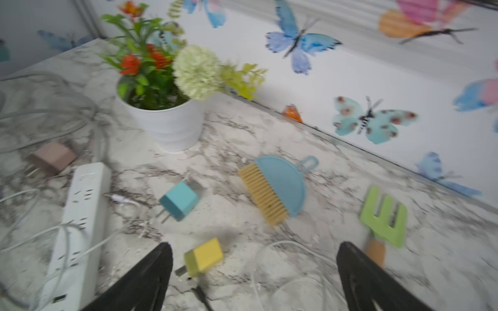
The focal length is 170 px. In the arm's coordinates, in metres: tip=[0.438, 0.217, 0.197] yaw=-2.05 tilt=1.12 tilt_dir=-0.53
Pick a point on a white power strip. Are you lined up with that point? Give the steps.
White power strip: at (85, 210)
Going straight down, the gripper lands at: (236, 279)
Error right in the picture ≈ -0.223 m
Error up in the picture ≈ 0.073 m
Picture right, in the arm's axes = (cos(yaw), sin(yaw)) = (cos(-2.05), sin(-2.05)) = (-0.461, -0.887)
Picture up, in the arm's axes = (-sin(yaw), cos(yaw)) = (0.887, -0.461)
Move = error right × picture right + error up × picture up = -0.223 × (-0.461, -0.887) + 0.073 × (0.887, -0.461) = (0.168, 0.164) m
Target = tip + move = (0.438, 0.217) + (0.168, 0.164) = (0.606, 0.381) m
Length of the move = √(0.168² + 0.164²) = 0.235 m
Lined up (within 0.02 m)? 0.235 ≥ 0.02, so no
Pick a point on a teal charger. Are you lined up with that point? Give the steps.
Teal charger: at (179, 201)
Going straight down, the gripper lands at: (236, 279)
Error right in the picture ≈ -0.094 m
Error up in the picture ≈ 0.091 m
Picture right, in the arm's axes = (cos(yaw), sin(yaw)) = (cos(-2.05), sin(-2.05)) = (-0.461, -0.887)
Picture up, in the arm's axes = (-sin(yaw), cos(yaw)) = (0.887, -0.461)
Move = error right × picture right + error up × picture up = -0.094 × (-0.461, -0.887) + 0.091 × (0.887, -0.461) = (0.124, 0.041) m
Target = tip + move = (0.438, 0.217) + (0.124, 0.041) = (0.562, 0.258) m
Length of the move = √(0.124² + 0.041²) = 0.131 m
Lined up (within 0.02 m)? 0.131 ≥ 0.02, so no
